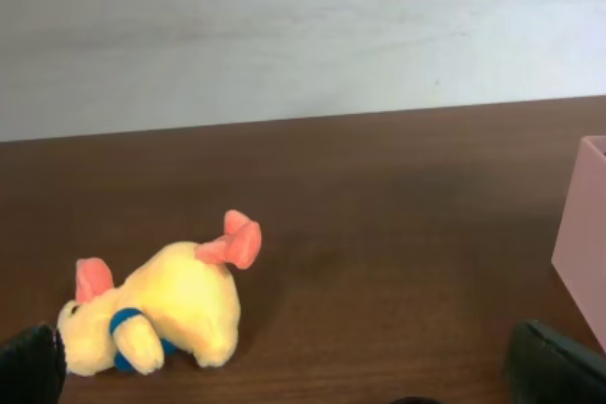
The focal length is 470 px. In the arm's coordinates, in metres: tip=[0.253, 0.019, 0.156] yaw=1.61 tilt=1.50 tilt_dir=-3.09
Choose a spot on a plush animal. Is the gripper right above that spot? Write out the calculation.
Plush animal: at (172, 310)
Going straight down, the gripper lands: below the picture
Error right in the picture ≈ -0.082 m
Error up in the picture ≈ 0.140 m
Picture right, in the arm's axes = (cos(yaw), sin(yaw)) = (cos(1.61), sin(1.61)) = (-0.039, 0.999)
Picture up, in the arm's axes = (-sin(yaw), cos(yaw)) = (-0.999, -0.039)
Move = error right × picture right + error up × picture up = -0.082 × (-0.039, 0.999) + 0.140 × (-0.999, -0.039) = (-0.137, -0.087) m
Goal = tip + move = (0.253, 0.019) + (-0.137, -0.087) = (0.116, -0.068) m
Distance to move = √((-0.137)² + (-0.087)²) = 0.162 m
Lined up (within 0.02 m)? 0.162 ≥ 0.02, so no
